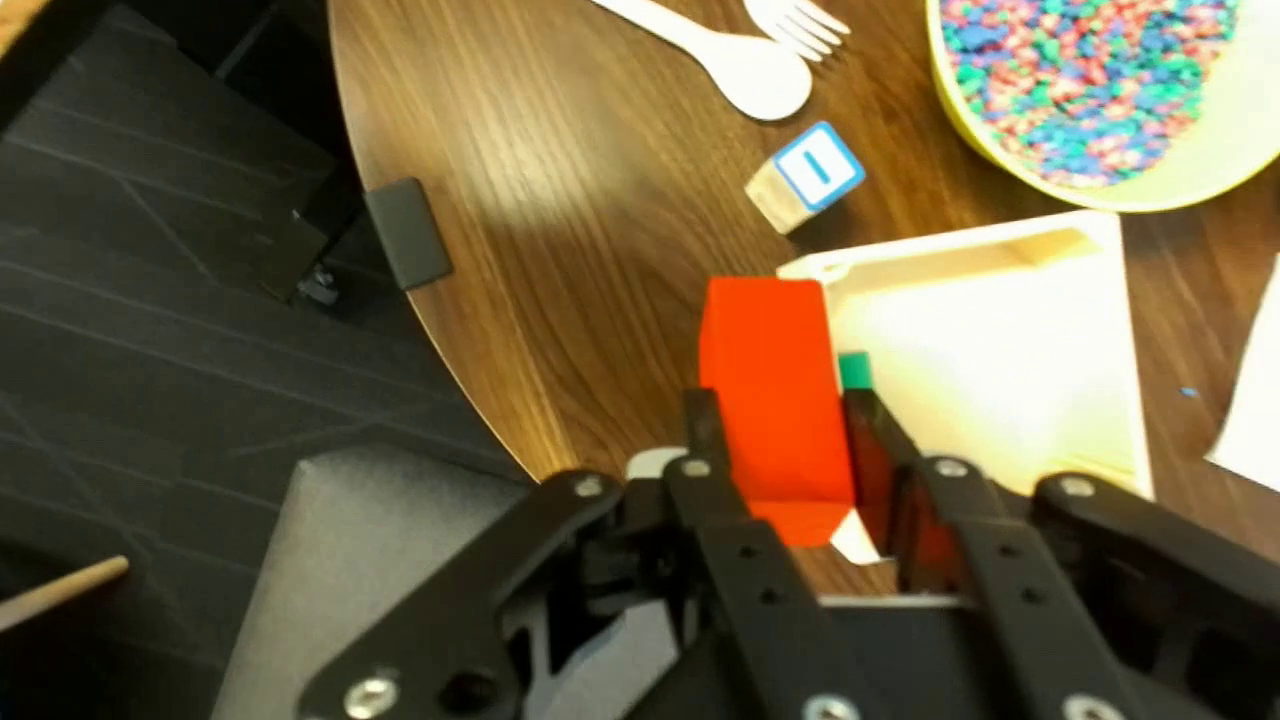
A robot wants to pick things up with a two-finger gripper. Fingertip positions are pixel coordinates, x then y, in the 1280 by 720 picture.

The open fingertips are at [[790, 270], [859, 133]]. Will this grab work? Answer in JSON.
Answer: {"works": false, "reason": "blocked"}

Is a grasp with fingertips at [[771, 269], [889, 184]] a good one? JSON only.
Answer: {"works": false, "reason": "blocked"}

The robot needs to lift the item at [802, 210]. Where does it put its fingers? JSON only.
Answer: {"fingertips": [[738, 212], [860, 153]]}

